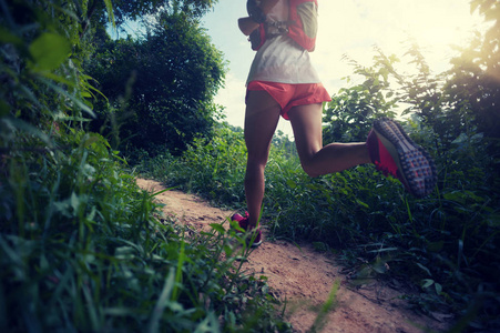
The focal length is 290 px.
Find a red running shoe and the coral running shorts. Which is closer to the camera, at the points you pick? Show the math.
Red running shoe: pixel (401, 158), depth ~ 88.3 cm
Coral running shorts: pixel (292, 93), depth ~ 109.9 cm
Comparison: 88.3 < 109.9
Closer to the camera: red running shoe
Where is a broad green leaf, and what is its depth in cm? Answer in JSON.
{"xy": [49, 51], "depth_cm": 48.0}
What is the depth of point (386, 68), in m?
1.482
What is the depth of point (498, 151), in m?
1.107
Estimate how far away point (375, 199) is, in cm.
128.8
